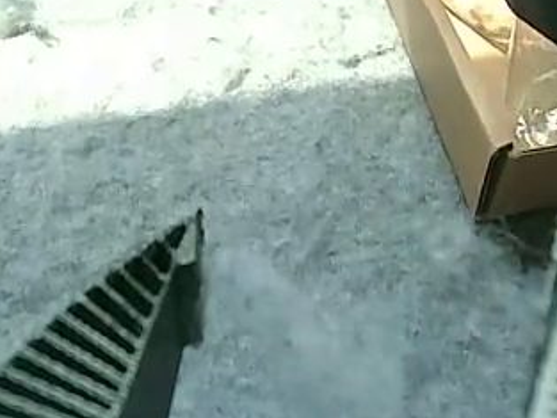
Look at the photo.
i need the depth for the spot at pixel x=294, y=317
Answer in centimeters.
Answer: 24.3 cm.
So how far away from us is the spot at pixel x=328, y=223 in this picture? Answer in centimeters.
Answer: 25.7 cm.
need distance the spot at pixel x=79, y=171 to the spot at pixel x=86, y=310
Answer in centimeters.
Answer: 17.3 cm.
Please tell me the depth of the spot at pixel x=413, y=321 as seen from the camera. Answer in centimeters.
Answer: 24.1 cm.
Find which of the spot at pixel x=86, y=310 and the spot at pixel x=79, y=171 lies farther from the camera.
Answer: The spot at pixel x=79, y=171.
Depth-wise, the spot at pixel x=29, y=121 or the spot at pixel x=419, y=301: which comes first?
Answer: The spot at pixel x=419, y=301.
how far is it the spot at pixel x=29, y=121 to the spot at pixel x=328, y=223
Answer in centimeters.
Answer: 11.5 cm.
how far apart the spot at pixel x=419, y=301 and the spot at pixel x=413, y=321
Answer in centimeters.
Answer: 0.6 cm.
